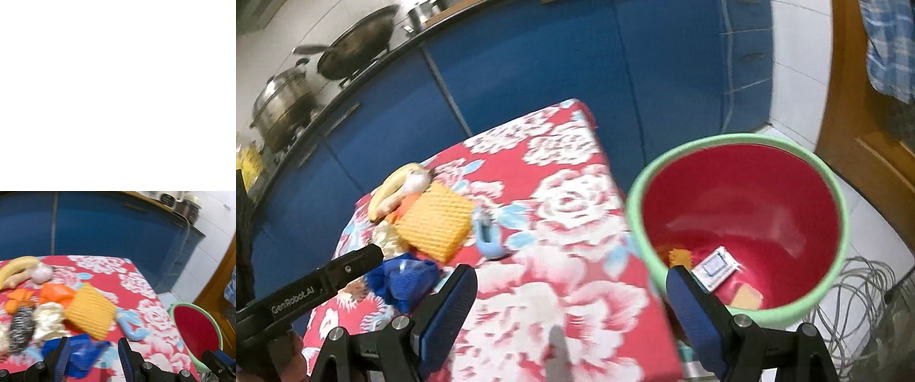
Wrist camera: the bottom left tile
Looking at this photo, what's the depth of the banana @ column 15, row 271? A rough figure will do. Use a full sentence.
The camera is separated from the banana @ column 15, row 271 by 10in.
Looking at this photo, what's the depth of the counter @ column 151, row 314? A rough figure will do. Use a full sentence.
The camera is separated from the counter @ column 151, row 314 by 11in.
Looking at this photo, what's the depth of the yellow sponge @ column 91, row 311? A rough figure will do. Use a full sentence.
The camera is separated from the yellow sponge @ column 91, row 311 by 8in.
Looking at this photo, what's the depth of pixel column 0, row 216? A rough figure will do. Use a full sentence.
The camera is separated from pixel column 0, row 216 by 11in.
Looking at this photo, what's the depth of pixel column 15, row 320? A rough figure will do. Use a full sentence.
The camera is separated from pixel column 15, row 320 by 6in.
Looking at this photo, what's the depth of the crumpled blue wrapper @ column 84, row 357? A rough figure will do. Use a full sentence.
The camera is separated from the crumpled blue wrapper @ column 84, row 357 by 6in.
